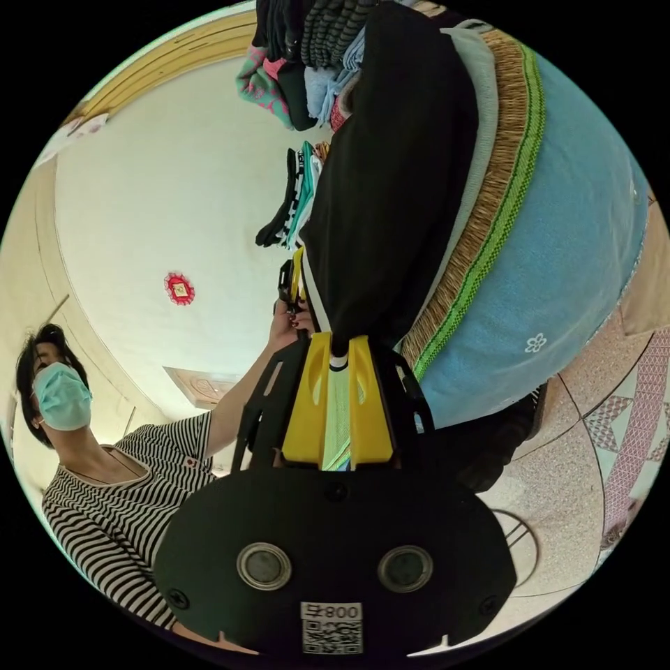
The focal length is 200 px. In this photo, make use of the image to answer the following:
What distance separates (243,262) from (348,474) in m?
1.082

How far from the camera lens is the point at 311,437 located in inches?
2.55

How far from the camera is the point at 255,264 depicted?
0.924 m

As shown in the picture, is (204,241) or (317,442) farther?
(204,241)

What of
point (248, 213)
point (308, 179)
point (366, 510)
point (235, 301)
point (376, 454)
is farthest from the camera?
point (235, 301)

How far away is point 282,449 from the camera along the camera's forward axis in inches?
2.39

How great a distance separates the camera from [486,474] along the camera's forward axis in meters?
0.247

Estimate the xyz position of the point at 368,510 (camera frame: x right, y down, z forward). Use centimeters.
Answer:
(0.7, 4.4, 4.0)

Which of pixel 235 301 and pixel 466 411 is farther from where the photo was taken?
pixel 235 301

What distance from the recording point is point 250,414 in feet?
0.234

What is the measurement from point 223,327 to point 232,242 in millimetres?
619

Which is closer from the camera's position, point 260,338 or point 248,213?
point 248,213

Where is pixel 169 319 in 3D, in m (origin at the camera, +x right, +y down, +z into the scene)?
(-1.164, -0.141, 1.053)

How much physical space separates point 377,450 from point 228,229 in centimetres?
103.7

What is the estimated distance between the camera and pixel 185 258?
2.597 feet

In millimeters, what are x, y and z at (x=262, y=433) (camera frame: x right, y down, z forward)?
(-28, 34, 64)

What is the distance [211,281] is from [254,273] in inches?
10.12

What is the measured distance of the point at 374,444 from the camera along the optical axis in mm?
63

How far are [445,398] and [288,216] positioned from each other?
1.667ft

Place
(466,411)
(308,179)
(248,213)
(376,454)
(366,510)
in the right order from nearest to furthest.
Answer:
(366,510)
(376,454)
(466,411)
(308,179)
(248,213)

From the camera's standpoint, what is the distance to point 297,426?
0.068m

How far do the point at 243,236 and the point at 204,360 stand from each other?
1.159 m

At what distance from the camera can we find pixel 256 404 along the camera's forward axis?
0.245 feet
